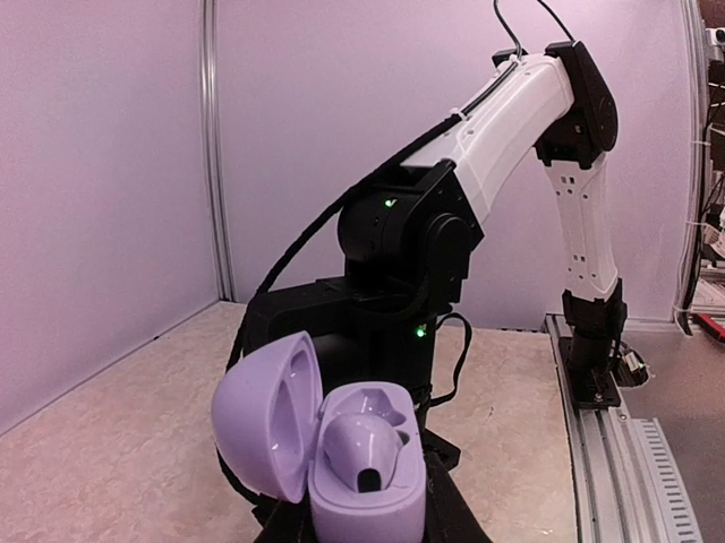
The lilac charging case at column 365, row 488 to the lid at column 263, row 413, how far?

0.021 m

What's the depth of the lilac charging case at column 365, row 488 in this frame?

0.059 m

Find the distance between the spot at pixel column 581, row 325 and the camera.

0.487 m

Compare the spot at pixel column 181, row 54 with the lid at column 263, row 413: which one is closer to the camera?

The lid at column 263, row 413

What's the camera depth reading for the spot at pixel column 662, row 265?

0.633 m

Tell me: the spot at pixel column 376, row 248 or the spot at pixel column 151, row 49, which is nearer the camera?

The spot at pixel column 376, row 248

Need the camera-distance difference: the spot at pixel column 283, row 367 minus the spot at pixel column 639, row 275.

-0.583 m

